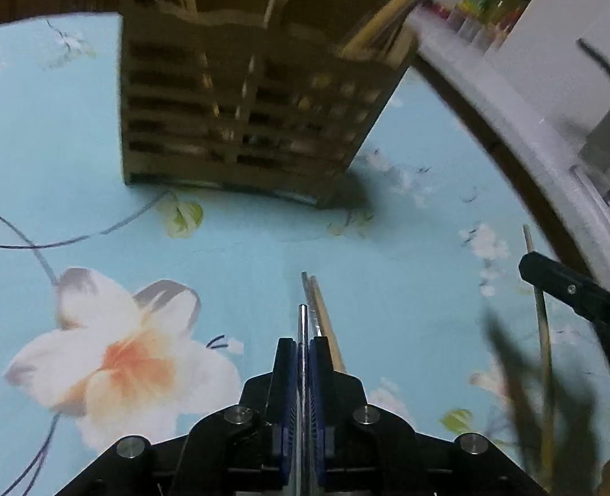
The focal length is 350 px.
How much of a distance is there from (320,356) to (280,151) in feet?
0.45

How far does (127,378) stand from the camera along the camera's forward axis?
5.44 inches

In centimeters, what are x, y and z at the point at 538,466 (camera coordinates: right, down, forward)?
(17.4, 15.9, 17.8)

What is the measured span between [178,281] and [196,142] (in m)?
0.08

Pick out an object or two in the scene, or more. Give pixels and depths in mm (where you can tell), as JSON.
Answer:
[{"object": "slatted wooden utensil holder", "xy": [253, 113], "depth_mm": 182}, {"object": "thin metal utensil handle", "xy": [303, 324]}, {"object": "blue floral tablecloth", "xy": [31, 170], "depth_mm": 178}]

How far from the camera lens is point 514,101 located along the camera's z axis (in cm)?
54.6

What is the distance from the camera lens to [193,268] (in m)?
0.18

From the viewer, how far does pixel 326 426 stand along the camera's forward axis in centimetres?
7.4

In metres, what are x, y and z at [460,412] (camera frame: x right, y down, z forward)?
(0.098, 0.102, 0.187)

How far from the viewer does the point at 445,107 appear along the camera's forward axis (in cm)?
48.1

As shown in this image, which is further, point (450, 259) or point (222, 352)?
point (450, 259)

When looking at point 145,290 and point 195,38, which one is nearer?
point 195,38

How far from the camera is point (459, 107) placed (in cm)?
50.5

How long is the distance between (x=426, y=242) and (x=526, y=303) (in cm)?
12.1

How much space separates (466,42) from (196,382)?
1.03 metres

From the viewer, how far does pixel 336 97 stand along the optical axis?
17.7 cm

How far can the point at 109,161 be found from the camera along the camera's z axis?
20.6 centimetres

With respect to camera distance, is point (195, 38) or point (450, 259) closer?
point (195, 38)
